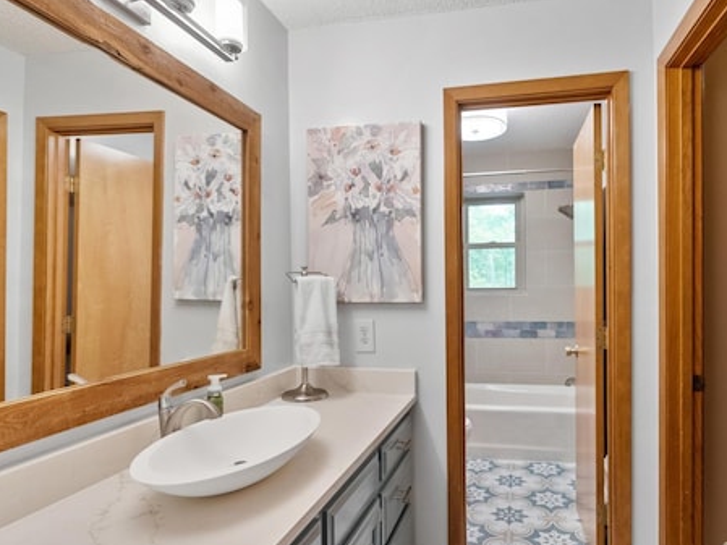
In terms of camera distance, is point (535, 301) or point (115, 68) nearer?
point (115, 68)

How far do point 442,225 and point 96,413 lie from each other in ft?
4.13

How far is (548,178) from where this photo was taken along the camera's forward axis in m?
3.52

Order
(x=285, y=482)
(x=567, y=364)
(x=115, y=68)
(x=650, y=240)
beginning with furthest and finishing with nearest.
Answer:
(x=567, y=364), (x=650, y=240), (x=115, y=68), (x=285, y=482)

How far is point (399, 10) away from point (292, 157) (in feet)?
2.41

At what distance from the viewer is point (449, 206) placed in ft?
5.77

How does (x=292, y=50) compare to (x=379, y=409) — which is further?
(x=292, y=50)

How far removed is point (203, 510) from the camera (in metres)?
0.91

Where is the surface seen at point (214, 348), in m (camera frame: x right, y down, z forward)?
(-0.48, 0.26, 1.55)

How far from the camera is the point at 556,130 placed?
10.1 feet

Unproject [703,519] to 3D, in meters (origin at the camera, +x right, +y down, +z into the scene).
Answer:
(1.24, 0.90, 1.42)

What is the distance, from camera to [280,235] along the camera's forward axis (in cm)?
194

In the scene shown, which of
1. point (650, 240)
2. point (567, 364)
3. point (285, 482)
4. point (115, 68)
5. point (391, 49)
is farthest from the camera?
point (567, 364)

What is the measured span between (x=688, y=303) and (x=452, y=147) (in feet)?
3.38

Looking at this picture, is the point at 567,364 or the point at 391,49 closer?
the point at 391,49

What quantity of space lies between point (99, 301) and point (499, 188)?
10.3 ft

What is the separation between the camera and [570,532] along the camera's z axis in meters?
1.98

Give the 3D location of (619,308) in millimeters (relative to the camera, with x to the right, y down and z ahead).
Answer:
(963, 133, 1547)

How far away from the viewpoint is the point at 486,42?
1.76 m

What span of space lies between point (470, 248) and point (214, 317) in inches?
105

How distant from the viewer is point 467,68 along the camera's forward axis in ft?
5.83

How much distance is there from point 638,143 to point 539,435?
2.07m

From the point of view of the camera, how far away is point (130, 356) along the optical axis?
1.27 metres
